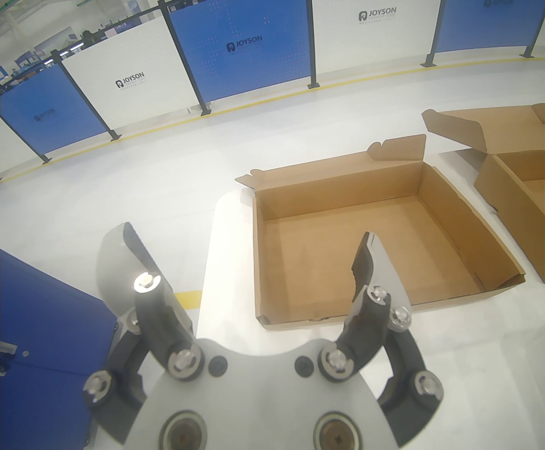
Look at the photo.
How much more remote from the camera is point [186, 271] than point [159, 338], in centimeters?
120.4 centimeters
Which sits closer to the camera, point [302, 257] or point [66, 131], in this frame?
point [302, 257]
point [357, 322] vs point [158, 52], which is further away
point [158, 52]
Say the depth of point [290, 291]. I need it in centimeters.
31.7 centimeters
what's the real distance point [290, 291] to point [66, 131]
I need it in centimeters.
427.5 centimeters
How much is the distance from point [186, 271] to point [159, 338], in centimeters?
131.1 centimeters
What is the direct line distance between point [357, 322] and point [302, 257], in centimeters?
27.6 centimeters
